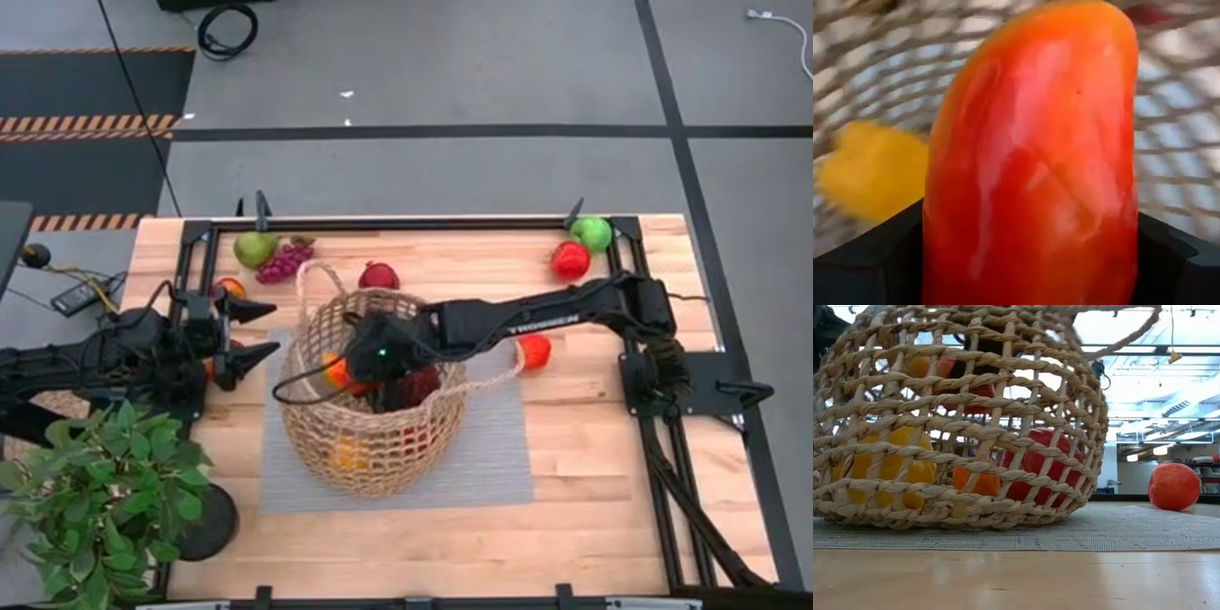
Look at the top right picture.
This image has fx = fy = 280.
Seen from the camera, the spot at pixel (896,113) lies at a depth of 0.236m.
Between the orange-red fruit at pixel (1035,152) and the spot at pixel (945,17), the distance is 0.149m.
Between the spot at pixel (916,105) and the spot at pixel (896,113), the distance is 0.019m.
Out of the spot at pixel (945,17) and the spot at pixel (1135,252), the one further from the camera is the spot at pixel (945,17).
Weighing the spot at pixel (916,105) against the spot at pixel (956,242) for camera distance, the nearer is the spot at pixel (956,242).
